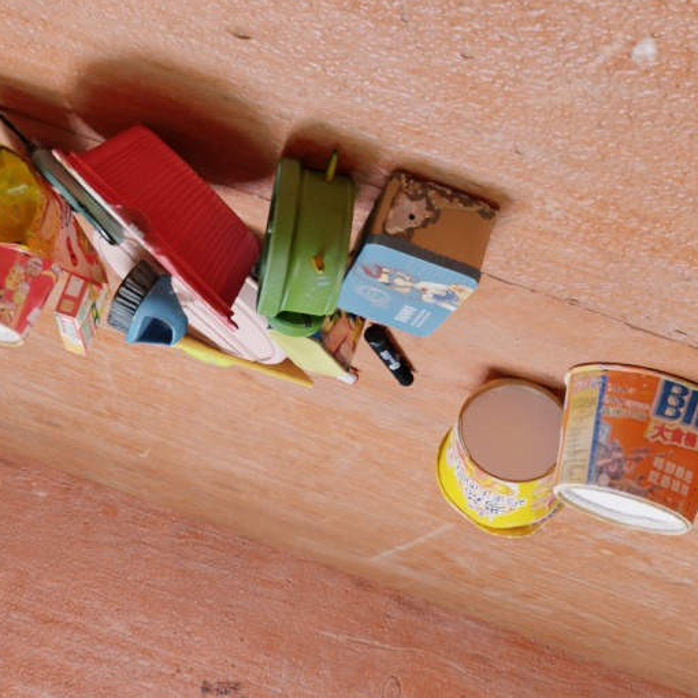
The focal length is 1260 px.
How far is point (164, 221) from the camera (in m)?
0.91
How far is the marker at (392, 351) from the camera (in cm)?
126.2
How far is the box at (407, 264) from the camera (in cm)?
94.7
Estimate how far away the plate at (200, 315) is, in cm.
117.9
